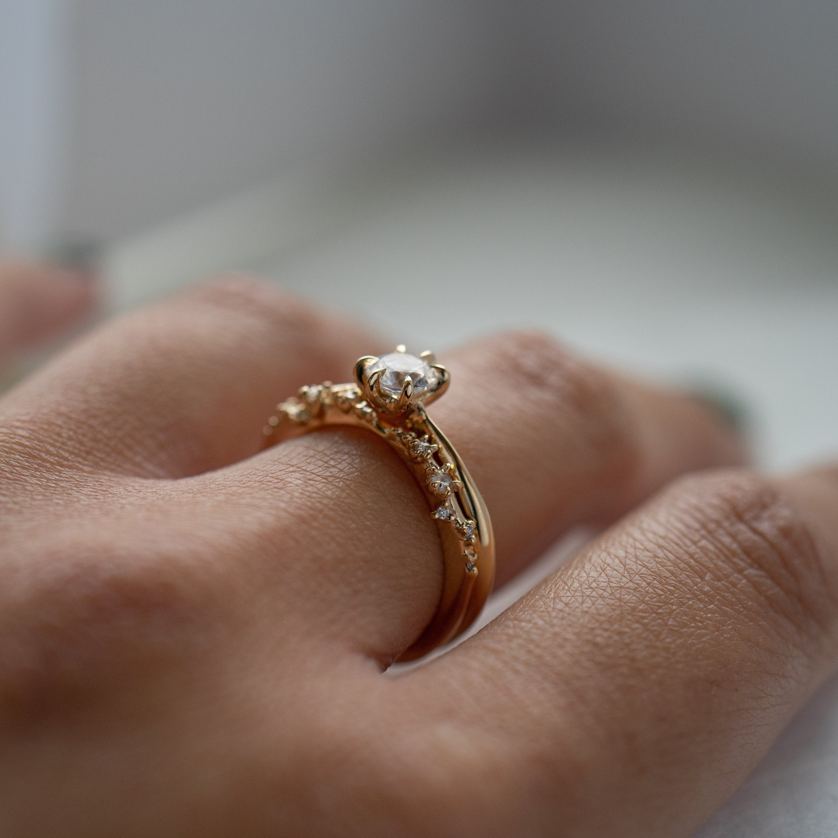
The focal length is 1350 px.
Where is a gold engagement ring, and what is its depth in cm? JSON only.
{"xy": [427, 461], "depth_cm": 9.3}
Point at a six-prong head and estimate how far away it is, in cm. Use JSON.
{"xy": [401, 380], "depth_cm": 9.3}
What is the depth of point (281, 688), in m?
0.082
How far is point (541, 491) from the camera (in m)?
0.101
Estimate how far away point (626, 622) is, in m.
0.087
